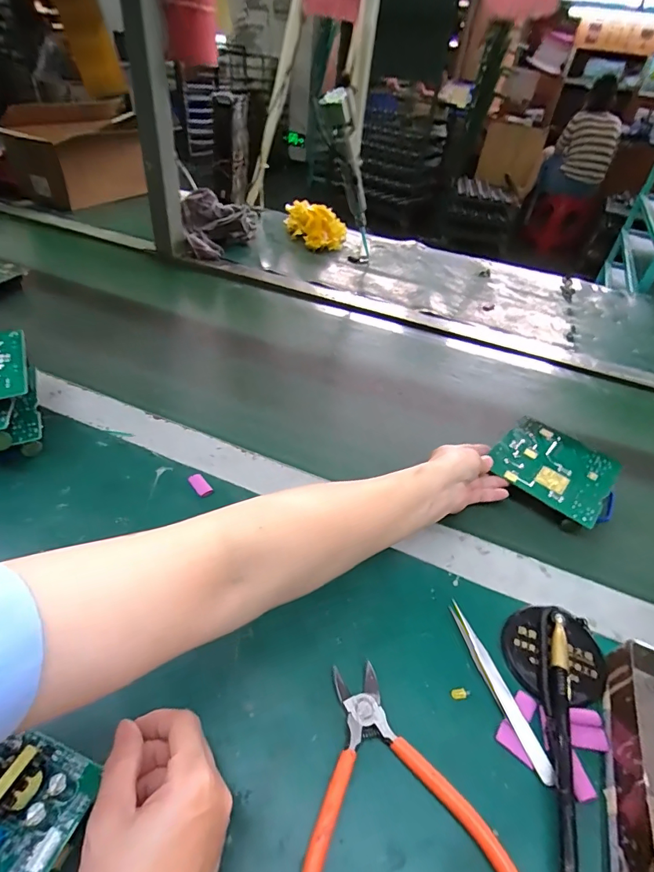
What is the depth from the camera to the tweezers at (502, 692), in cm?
30.0
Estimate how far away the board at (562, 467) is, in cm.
46.2
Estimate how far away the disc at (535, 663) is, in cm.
31.2
